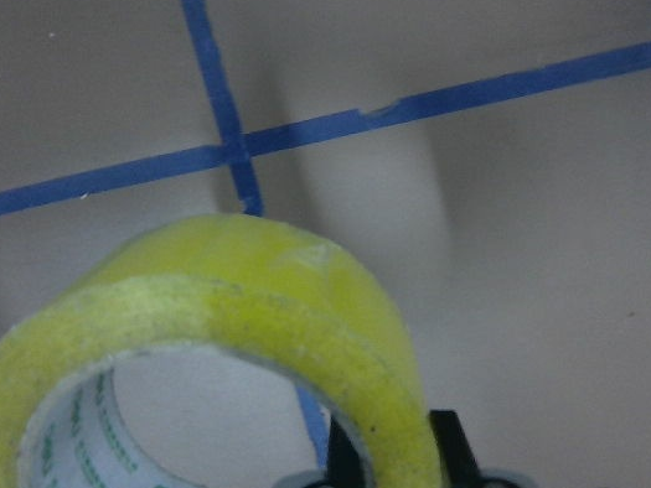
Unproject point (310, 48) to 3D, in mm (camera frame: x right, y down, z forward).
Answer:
(-6, -77, 227)

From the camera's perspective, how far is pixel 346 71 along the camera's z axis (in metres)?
0.23

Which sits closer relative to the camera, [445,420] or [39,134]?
[445,420]

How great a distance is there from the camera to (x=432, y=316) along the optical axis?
256mm

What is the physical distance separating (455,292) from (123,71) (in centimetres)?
16.8

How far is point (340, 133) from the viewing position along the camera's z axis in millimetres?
236

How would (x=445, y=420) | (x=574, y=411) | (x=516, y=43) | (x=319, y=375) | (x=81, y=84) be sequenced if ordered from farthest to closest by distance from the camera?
(x=574, y=411) > (x=81, y=84) > (x=516, y=43) > (x=445, y=420) > (x=319, y=375)

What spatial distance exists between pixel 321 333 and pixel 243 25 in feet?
0.51

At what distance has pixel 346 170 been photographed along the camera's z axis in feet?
0.79

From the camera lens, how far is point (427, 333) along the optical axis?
0.26 m

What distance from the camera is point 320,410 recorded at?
277mm

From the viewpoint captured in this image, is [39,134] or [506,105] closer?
[506,105]

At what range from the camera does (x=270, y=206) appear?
0.25 metres

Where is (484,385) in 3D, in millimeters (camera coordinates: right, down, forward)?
(74, 66, 264)

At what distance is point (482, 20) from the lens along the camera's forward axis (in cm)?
21.7

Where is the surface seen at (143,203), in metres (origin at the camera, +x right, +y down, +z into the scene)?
(-0.079, -0.018, 0.254)

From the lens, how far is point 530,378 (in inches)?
10.27

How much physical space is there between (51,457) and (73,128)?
15.4 cm

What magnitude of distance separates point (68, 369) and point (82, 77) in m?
0.16

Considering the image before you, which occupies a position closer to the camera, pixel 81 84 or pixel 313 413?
pixel 81 84

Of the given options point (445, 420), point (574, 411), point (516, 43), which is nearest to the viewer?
point (445, 420)

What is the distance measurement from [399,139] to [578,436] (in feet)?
0.54

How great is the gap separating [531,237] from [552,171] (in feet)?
0.10
